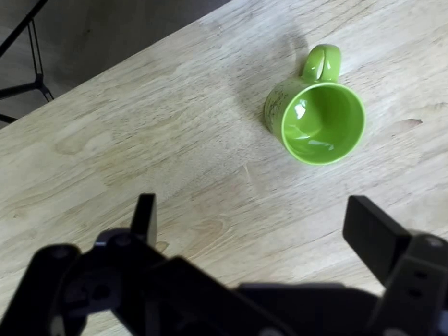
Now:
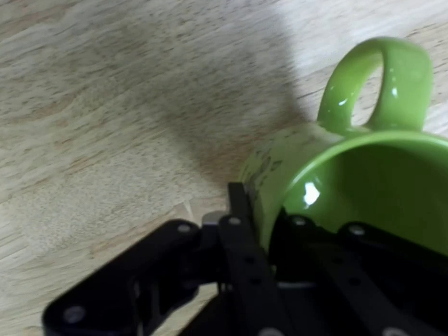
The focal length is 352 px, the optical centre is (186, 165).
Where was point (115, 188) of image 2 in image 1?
[204, 161]
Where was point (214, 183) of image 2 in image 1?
[259, 153]
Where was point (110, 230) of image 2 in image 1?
[202, 183]
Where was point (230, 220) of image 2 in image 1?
on the gripper
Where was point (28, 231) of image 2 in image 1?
[156, 188]
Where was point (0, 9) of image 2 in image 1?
[140, 69]
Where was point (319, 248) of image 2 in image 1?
on the gripper
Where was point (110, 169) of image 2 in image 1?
[201, 150]
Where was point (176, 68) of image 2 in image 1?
[237, 93]
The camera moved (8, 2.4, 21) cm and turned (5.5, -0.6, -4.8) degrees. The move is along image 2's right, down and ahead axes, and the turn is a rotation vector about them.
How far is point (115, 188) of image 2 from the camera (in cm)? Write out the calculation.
In image 1: (204, 161)
Lens distortion: small
Without the rotation = (204, 161) rotated by (-5.5, 0.6, 4.8) degrees = (207, 197)
Disparity in x = 207 - 115 = 92 px
Pixels from centre = 207 - 186 = 21 px
Depth = (focal length * move right - pixels from centre * move ahead) / disparity = (352 * 8 - 21 * 21) / 92 = (2816 - 441) / 92 = 2375 / 92 = 25.8 cm
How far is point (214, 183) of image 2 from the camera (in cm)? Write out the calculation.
In image 1: (259, 153)
Lens distortion: small
Without the rotation = (259, 153) rotated by (-5.5, 0.6, 4.8) degrees = (262, 193)
Disparity in x = 262 - 214 = 48 px
Pixels from centre = 262 - 186 = 76 px
Depth = (focal length * move right - pixels from centre * move ahead) / disparity = (352 * 8 - 76 * 21) / 48 = (2816 - 1596) / 48 = 1220 / 48 = 25.4 cm
